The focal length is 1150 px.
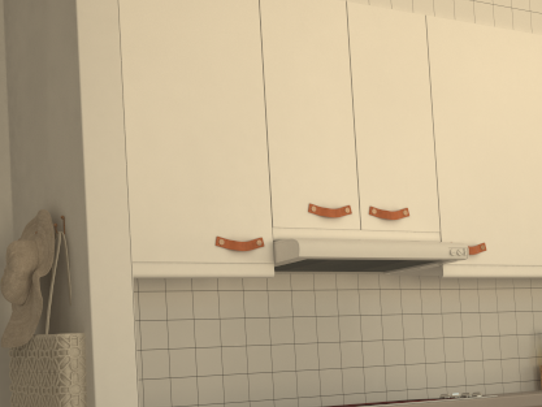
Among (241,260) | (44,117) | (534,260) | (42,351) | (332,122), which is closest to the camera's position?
(42,351)

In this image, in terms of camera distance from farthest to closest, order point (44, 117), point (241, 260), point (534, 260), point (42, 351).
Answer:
point (534, 260), point (241, 260), point (44, 117), point (42, 351)

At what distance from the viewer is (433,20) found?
4239mm

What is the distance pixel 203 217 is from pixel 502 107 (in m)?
1.35

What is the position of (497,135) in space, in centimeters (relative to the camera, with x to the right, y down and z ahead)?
(85, -26, 430)

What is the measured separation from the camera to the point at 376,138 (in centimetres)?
402

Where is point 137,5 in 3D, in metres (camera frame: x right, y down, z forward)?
(-0.40, -0.60, 3.66)

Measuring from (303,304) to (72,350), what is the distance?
1206mm

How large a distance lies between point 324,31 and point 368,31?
19 cm

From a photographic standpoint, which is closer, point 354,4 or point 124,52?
point 124,52

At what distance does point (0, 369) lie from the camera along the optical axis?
3.60 meters

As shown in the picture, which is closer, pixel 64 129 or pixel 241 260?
pixel 64 129

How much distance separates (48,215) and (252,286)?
3.12 feet

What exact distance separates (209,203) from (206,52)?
1.58 feet

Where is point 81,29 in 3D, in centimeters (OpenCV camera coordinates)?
(-50, -46, 325)

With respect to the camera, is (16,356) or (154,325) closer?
(16,356)

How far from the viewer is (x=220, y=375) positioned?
395 cm

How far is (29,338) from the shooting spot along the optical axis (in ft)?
10.8

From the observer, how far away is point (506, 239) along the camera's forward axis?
4245 millimetres

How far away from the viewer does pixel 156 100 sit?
3.63 metres

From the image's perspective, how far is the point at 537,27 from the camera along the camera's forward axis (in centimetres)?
451

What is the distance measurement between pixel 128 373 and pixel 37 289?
35cm

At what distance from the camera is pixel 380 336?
4.30m
